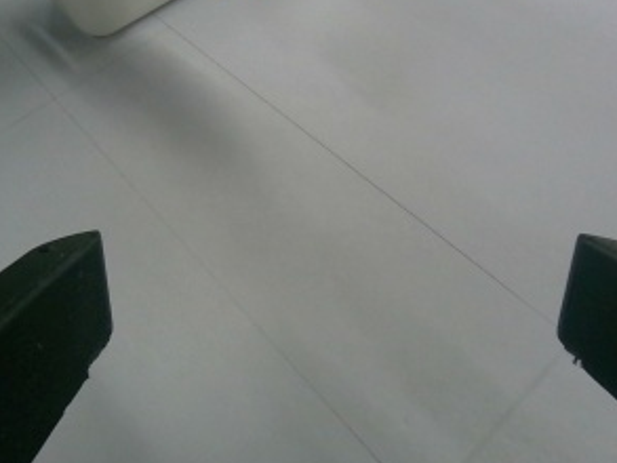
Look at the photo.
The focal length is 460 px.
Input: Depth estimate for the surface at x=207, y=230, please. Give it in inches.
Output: Roughly 9.1 in
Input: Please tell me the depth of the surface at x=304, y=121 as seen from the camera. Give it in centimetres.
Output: Roughly 26.2 cm
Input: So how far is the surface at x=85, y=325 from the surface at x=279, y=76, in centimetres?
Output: Roughly 23.2 cm
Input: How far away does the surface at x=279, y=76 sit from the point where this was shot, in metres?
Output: Roughly 0.281 m
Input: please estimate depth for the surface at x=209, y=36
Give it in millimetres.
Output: Roughly 304 mm
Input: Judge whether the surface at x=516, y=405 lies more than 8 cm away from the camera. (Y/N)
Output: Y
